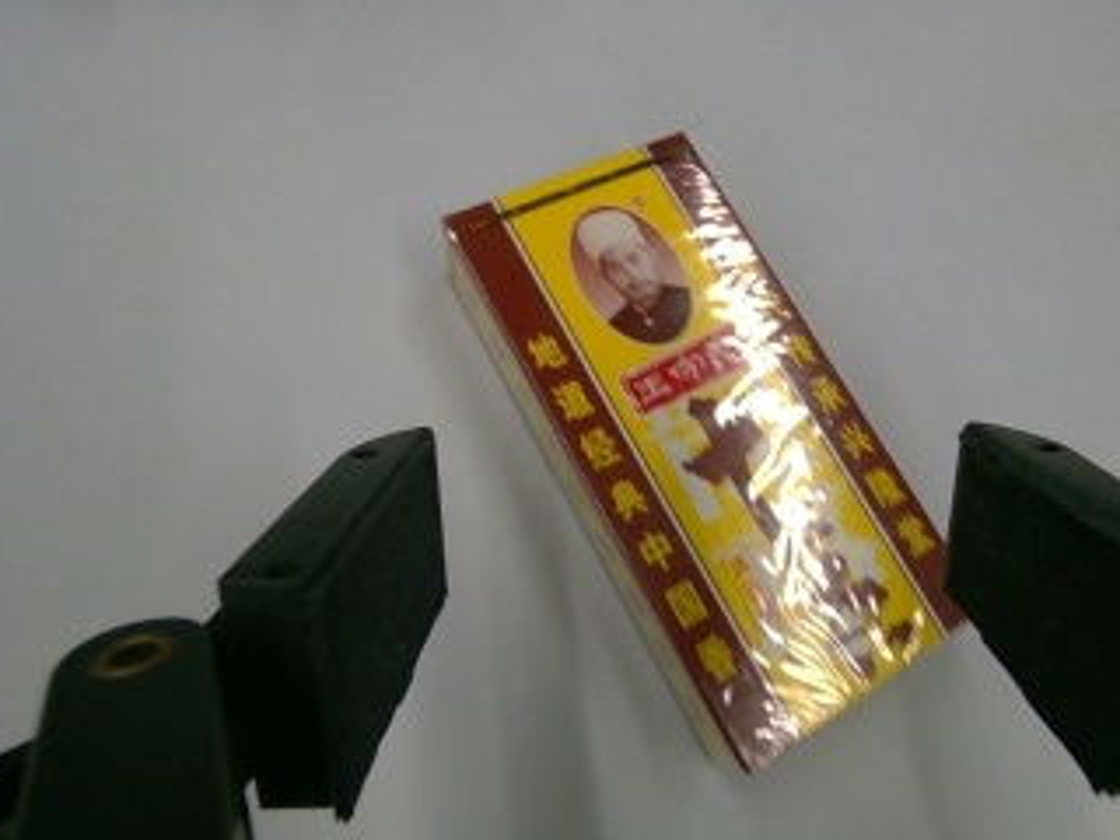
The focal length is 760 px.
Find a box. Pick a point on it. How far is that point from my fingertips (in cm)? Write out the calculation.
Where the fingertips would meet: at (692, 463), depth ≈ 11.2 cm
Box: at (754, 516), depth ≈ 14.8 cm
Ahead = object depth - fingertip depth = 14.8 - 11.2 = 3.6 cm
Right of the fingertips ≈ 1.5 cm
Down from the fingertips ≈ 1.2 cm
Total distance = sqrt(ahead^2 + right^2 + down^2) = sqrt(3.6^2 + 1.5^2 + 1.2^2) = 4.1 cm
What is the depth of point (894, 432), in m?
0.187
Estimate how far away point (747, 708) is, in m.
0.137
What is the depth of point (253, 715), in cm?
6.6
